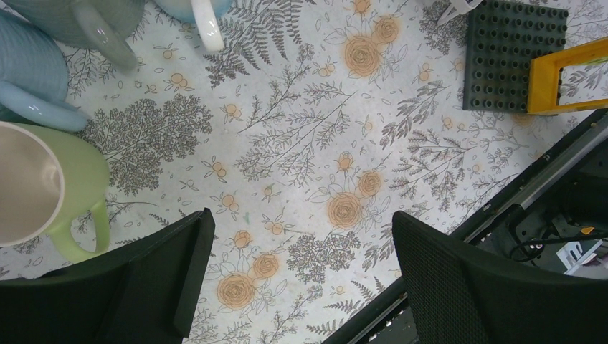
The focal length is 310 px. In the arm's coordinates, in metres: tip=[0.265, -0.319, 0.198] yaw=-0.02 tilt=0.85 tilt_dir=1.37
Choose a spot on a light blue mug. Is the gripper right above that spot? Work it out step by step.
Light blue mug: at (32, 64)
Going straight down, the gripper lands at: (267, 185)
Gap right in the picture ≈ -0.188 m
Gap up in the picture ≈ 0.101 m
Picture right, in the arm's axes = (cos(yaw), sin(yaw)) = (cos(-0.02), sin(-0.02)) = (1.000, -0.020)
Picture up, in the arm's axes = (-sin(yaw), cos(yaw)) = (0.020, 1.000)
Move = gap right × picture right + gap up × picture up = -0.188 × (1.000, -0.020) + 0.101 × (0.020, 1.000) = (-0.186, 0.105) m
New position = tip + move = (0.265, -0.319) + (-0.186, 0.105) = (0.079, -0.214) m
Length of the move = √((-0.186)² + 0.105²) = 0.214 m
Lined up (within 0.02 m)? 0.214 ≥ 0.02, so no
